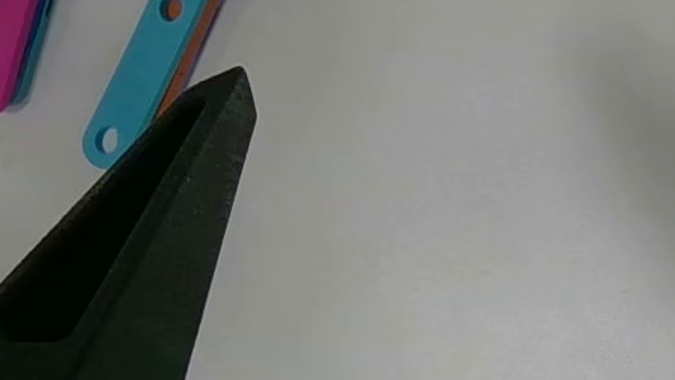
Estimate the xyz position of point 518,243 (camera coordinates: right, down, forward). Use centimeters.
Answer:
(5.4, 1.6, 24.2)

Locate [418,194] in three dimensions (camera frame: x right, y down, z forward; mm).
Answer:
(26, 1, 258)

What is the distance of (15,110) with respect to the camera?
1.110 ft

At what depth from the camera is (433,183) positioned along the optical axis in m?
0.256

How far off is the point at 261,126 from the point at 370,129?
4.1 cm

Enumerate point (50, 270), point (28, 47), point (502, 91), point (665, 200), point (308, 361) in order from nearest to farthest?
point (50, 270), point (665, 200), point (502, 91), point (308, 361), point (28, 47)

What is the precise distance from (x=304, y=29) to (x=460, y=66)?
2.26 inches

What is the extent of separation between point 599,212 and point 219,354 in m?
0.136

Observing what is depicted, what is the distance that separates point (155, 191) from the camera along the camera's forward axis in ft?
0.343

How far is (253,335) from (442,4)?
0.407 ft

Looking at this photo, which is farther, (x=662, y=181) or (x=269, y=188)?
(x=269, y=188)

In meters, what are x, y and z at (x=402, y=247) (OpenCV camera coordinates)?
(0.021, 0.018, 0.261)

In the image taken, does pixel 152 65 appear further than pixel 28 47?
No

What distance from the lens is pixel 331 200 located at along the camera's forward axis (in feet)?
0.896

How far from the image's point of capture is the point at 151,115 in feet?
0.977

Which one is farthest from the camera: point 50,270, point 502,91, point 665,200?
point 502,91

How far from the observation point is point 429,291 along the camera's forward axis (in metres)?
0.256

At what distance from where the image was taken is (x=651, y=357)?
223 millimetres

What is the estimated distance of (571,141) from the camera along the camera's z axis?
23.6 cm

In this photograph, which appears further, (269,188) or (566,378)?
(269,188)

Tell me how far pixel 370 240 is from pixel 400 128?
36mm

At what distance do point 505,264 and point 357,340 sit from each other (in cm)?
5.4

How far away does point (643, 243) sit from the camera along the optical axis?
22.5 cm
